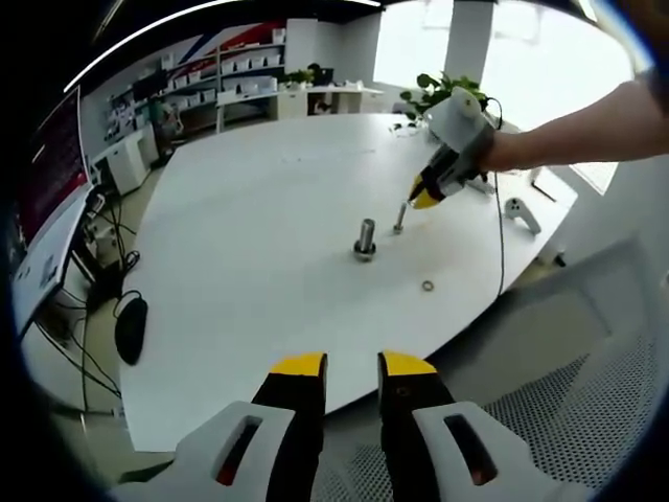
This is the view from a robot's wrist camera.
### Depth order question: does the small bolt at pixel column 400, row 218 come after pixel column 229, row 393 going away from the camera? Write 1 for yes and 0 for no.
1

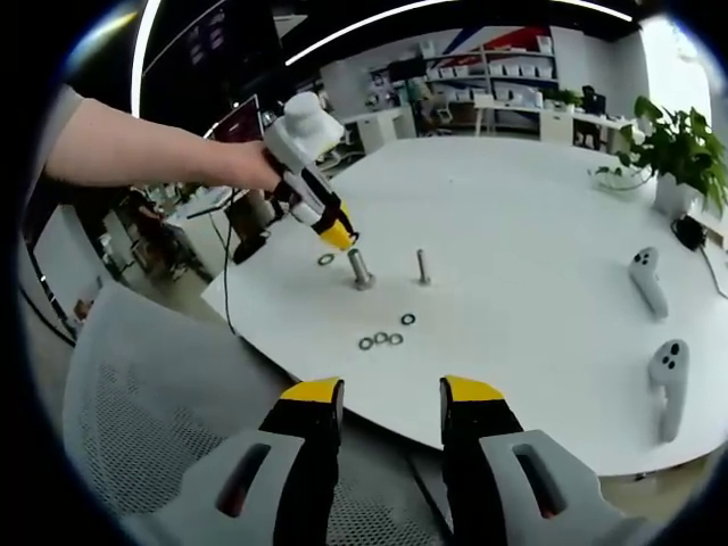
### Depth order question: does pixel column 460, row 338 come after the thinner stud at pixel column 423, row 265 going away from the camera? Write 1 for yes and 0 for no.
0

